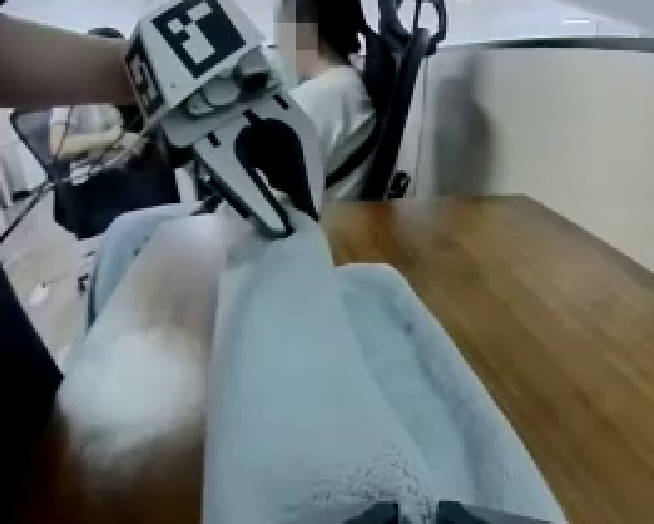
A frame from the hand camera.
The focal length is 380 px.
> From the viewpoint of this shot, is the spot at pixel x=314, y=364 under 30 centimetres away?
yes
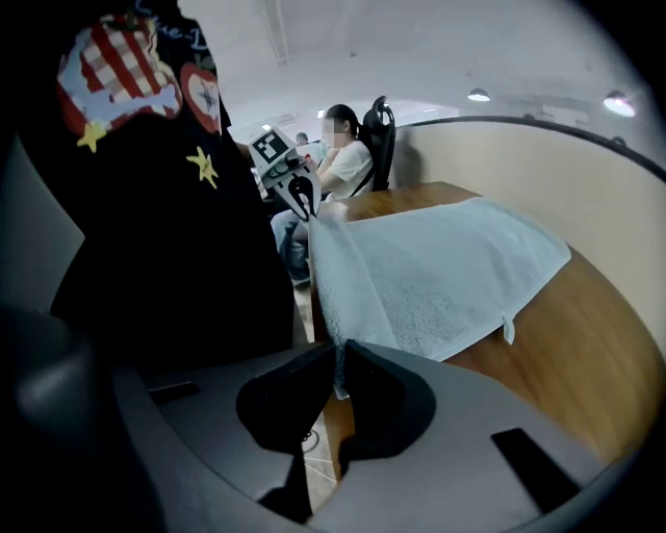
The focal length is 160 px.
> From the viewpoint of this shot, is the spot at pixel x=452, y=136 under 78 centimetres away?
yes
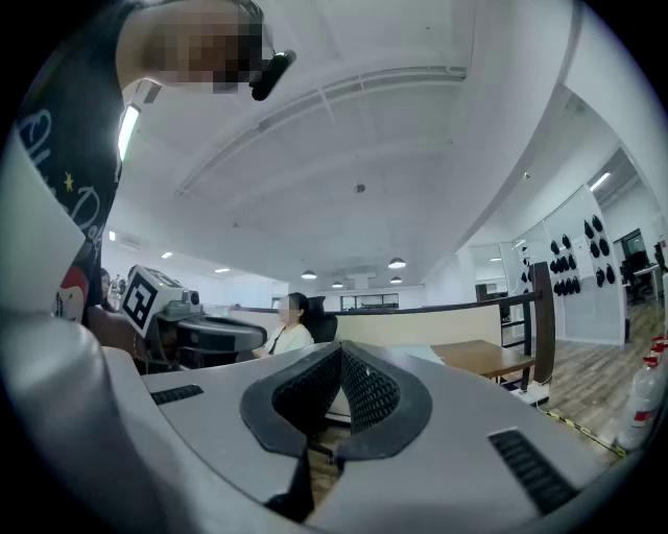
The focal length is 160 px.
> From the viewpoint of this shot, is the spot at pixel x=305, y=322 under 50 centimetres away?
no
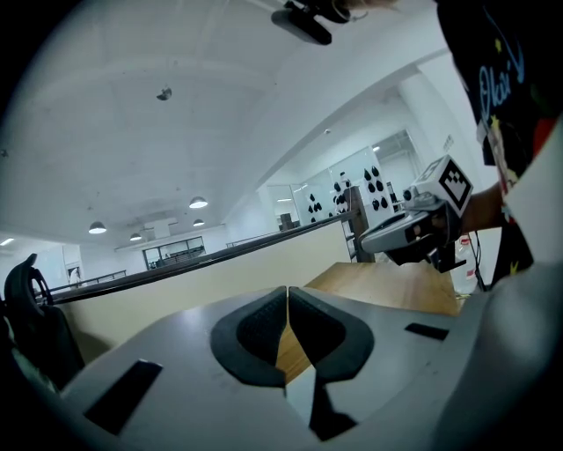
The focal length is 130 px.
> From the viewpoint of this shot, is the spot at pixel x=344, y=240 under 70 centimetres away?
no
